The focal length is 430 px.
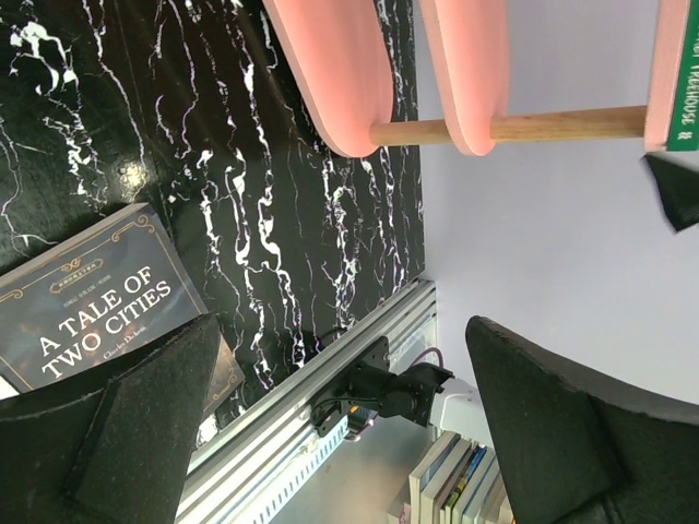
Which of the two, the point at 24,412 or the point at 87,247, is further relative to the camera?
the point at 87,247

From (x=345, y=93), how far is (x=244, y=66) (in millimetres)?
140

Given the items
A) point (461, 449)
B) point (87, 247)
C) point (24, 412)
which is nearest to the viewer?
point (24, 412)

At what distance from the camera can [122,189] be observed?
348 mm

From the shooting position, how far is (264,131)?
0.465 metres

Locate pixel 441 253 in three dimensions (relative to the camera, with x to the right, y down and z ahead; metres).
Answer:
(0.181, -0.024, 0.851)

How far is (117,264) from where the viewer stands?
0.327m

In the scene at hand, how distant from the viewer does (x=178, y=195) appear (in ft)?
1.280

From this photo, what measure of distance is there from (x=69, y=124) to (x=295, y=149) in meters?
0.245

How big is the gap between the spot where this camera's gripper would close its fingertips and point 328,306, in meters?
0.453

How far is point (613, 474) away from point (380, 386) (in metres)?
0.564

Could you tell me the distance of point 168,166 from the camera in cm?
37.8

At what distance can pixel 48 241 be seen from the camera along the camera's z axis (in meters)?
0.308

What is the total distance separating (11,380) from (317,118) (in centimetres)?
38.2

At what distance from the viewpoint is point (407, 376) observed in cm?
59.4

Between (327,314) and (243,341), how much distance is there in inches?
6.04

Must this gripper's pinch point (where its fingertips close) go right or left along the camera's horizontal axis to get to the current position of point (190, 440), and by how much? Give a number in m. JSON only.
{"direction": "left", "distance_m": 0.044}

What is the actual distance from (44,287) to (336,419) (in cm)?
44.7

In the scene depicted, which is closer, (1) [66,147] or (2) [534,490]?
(2) [534,490]

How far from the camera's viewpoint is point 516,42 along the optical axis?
2.114ft

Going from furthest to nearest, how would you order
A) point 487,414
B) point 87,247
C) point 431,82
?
1. point 431,82
2. point 87,247
3. point 487,414

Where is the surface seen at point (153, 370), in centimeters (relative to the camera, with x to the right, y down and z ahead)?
(-4.5, 2.4, 9.5)

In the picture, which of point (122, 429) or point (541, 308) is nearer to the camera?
point (122, 429)

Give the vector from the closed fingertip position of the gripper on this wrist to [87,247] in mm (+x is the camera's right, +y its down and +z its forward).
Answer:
(-189, -33, 157)

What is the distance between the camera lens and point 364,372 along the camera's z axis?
2.106 ft

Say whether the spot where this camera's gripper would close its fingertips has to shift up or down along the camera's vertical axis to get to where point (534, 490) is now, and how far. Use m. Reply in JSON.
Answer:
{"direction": "down", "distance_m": 0.033}

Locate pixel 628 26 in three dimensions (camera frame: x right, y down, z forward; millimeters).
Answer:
(373, -322, 566)
